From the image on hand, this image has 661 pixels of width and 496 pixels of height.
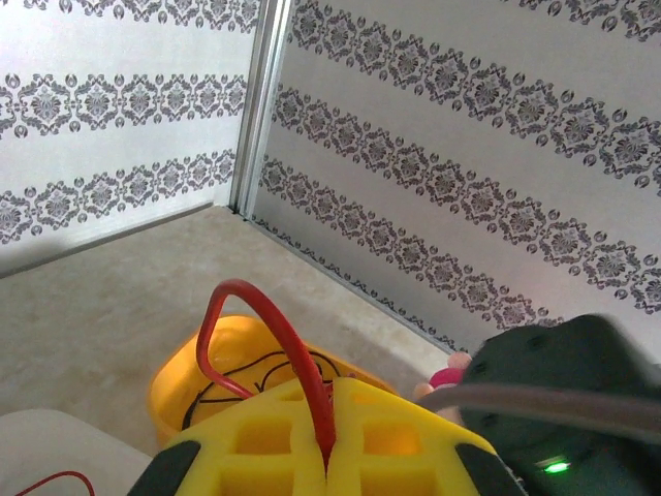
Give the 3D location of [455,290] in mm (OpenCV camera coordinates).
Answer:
(211, 63, 648)

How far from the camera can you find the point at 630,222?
48.7 centimetres

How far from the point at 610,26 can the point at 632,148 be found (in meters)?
0.14

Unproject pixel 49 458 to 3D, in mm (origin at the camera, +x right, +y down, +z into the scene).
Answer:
(-231, 174, 338)

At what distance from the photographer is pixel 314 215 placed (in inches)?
29.77

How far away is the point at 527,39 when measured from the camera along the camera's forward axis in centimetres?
48.3

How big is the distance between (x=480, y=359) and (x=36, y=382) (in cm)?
43.1

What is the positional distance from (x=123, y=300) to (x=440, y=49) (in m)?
0.53

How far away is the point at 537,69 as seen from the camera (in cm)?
48.8

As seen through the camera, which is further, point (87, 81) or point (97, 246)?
point (97, 246)

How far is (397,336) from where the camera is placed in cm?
60.8

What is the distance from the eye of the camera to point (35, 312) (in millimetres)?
472

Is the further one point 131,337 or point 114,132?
point 114,132

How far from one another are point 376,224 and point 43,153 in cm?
47.9

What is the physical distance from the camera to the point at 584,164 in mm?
494

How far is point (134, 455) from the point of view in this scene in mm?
314
